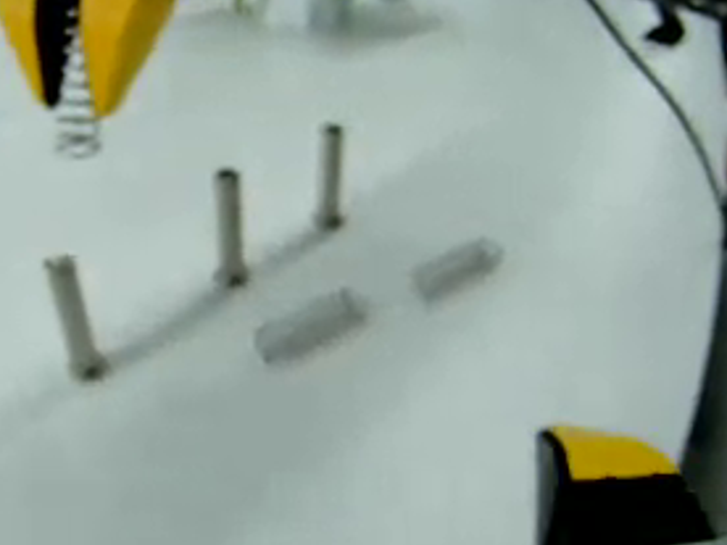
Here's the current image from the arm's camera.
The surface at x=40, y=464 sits 17 centimetres from the camera.
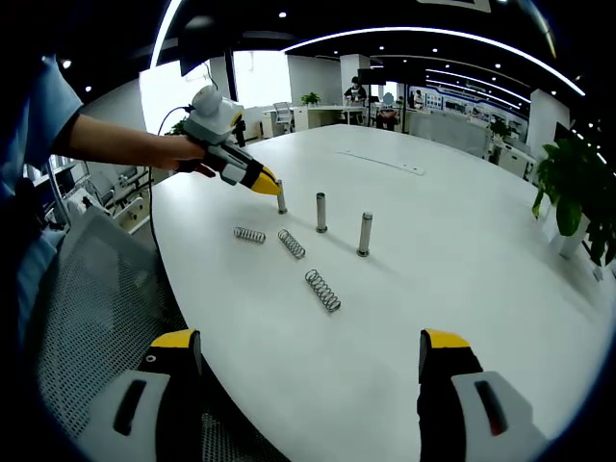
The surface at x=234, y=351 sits 16 centimetres from the camera.
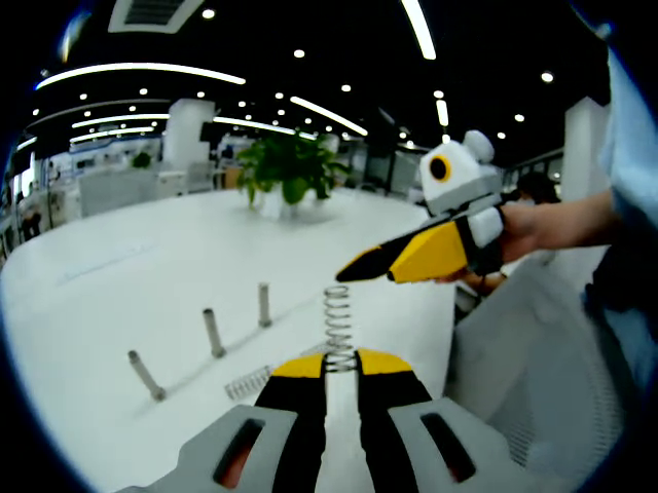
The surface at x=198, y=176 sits 240 centimetres from the camera.
